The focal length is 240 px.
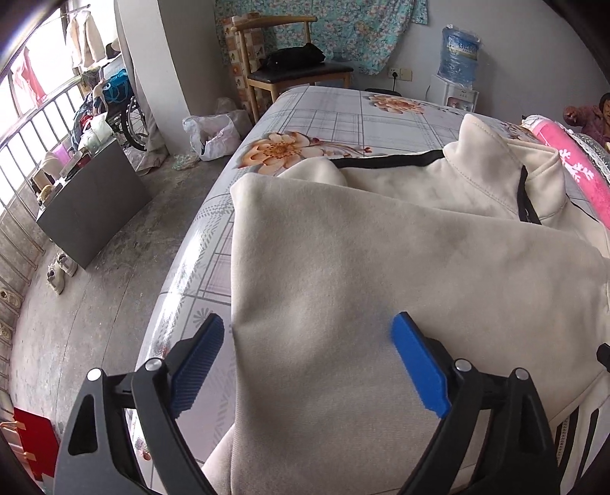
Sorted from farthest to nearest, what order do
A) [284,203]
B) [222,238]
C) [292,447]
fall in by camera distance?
[222,238]
[284,203]
[292,447]

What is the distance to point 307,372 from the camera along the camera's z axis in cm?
9.8

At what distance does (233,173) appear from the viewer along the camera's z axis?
0.722 ft

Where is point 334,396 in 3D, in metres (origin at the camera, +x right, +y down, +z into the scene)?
(0.013, 0.063, 0.091)

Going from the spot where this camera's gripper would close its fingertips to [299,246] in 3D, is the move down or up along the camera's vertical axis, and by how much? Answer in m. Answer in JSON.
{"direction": "up", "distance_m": 0.040}

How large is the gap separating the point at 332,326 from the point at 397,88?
69.26 inches

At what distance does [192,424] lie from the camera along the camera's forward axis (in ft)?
0.307

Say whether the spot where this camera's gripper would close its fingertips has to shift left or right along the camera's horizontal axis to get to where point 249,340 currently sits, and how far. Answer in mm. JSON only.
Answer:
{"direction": "left", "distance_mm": 27}

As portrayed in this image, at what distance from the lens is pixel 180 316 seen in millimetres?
133

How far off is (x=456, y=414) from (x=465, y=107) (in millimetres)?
1737

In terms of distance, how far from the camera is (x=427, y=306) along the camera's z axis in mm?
115

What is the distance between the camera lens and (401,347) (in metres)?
0.097

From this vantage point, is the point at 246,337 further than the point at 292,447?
Yes

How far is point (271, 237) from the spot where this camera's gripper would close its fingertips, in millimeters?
49

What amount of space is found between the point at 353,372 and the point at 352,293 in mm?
41

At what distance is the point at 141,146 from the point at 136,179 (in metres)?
0.658

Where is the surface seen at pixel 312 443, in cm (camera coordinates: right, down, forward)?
(0.3, 7.9, 7.6)

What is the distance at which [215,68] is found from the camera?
1.060m

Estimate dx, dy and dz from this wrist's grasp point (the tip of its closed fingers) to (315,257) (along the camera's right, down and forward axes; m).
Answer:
(0.006, -0.034, 0.000)

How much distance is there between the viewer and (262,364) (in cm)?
9.8

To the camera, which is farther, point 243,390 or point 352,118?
point 352,118

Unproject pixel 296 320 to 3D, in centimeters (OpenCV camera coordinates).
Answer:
(-0.4, 3.2, 11.2)

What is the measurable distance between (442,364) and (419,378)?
0.040ft

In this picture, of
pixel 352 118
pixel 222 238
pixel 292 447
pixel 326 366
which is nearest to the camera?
pixel 292 447

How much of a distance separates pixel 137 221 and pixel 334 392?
4.077 ft

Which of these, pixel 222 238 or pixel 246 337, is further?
pixel 222 238

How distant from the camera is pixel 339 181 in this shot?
0.165 meters
